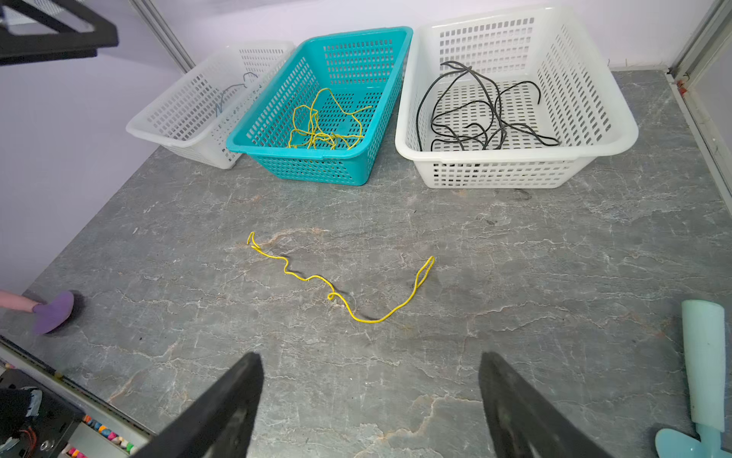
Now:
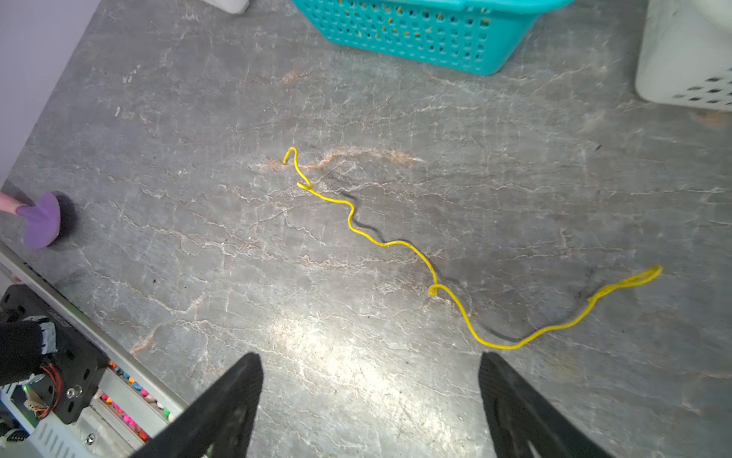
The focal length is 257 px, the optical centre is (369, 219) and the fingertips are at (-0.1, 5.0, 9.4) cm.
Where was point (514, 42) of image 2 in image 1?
[363, 169]
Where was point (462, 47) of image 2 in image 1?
[339, 174]
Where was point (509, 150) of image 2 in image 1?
[373, 219]
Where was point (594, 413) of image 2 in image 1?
[425, 352]
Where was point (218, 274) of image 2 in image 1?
[192, 323]
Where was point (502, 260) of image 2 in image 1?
[372, 276]
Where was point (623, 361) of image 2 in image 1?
[436, 317]
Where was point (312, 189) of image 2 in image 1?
[263, 254]
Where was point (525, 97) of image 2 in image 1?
[380, 193]
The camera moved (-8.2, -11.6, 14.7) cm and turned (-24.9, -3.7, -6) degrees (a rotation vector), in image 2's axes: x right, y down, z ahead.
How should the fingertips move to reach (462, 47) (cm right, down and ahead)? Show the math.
In image 1: (339, 174)
Lens distortion: small
Without the rotation = (339, 174) rotated by (24.9, 3.7, 6) degrees = (364, 38)
Shift in x = 364 - 462 = -98 px
Pixels from centre = 364 - 369 = -5 px
Depth = (focal length * move right - pixels from centre * move ahead) / shift = (257 * (-8.2) - (-5) * 14.7) / (-98) = (-2107.4 - (-73.5)) / (-98) = -2033.9 / (-98) = 20.8 cm
Right of the camera: about 7.5 cm
Down from the camera: about -13.0 cm
From the fingertips = (right, down, depth) - fingertips = (7.5, -13.0, 20.8) - (-0.1, 5.0, 9.4) = (7.6, -18.0, 11.4) cm
Is that point where the fingertips would close? no
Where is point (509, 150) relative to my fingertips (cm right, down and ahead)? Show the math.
In image 1: (373, 219)
Lens distortion: small
Without the rotation = (373, 219) rotated by (24.9, 3.7, 6) degrees = (397, 101)
Shift in x = 397 - 509 = -112 px
Pixels from centre = 397 - 369 = 28 px
Depth = (focal length * move right - pixels from centre * move ahead) / shift = (257 * (-8.2) - 28 * 14.7) / (-112) = (-2107.4 - 411.6) / (-112) = -2519 / (-112) = 22.5 cm
Right of the camera: about 12.2 cm
Down from the camera: about -5.7 cm
From the fingertips = (right, down, depth) - fingertips = (12.2, -5.7, 22.5) - (-0.1, 5.0, 9.4) = (12.3, -10.7, 13.1) cm
Is that point where the fingertips would close? no
